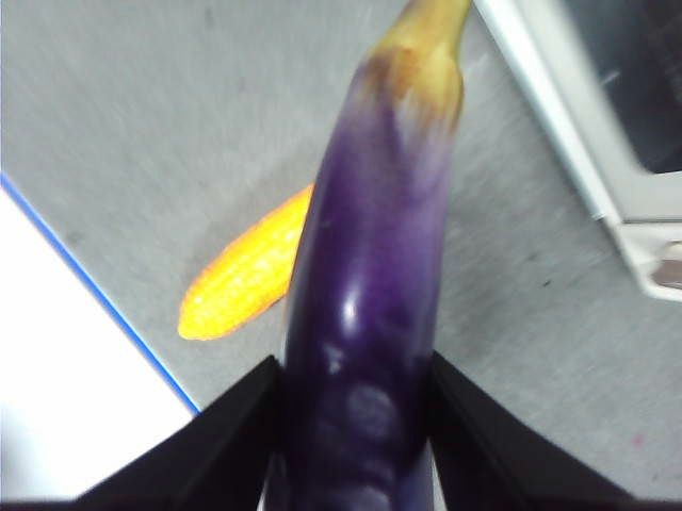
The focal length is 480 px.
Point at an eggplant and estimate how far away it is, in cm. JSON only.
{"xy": [374, 318], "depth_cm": 9.2}
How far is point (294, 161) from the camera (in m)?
0.322
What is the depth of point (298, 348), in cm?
9.6
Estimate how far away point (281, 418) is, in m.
0.112
